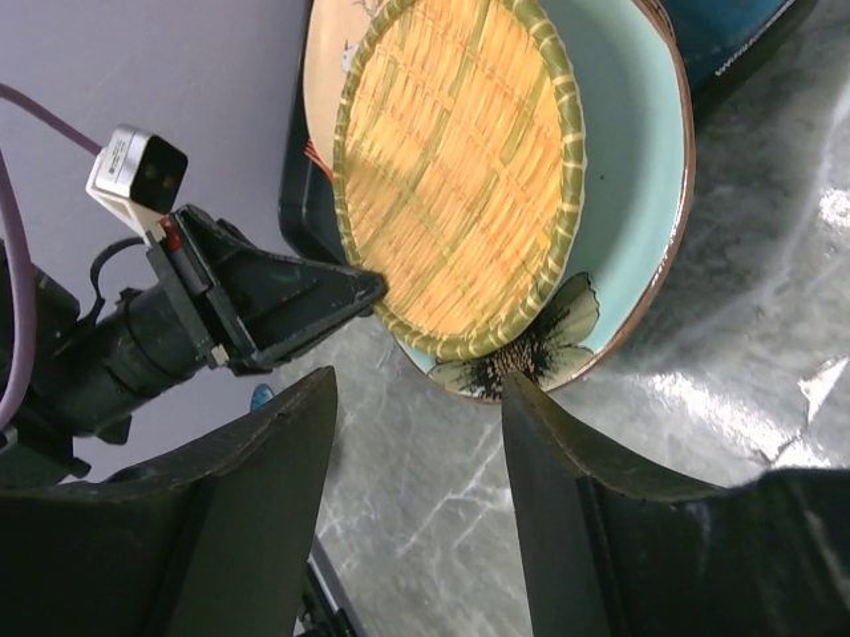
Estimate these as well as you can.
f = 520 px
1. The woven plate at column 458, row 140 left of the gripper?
No.
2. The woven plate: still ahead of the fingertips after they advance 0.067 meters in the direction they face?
Yes.
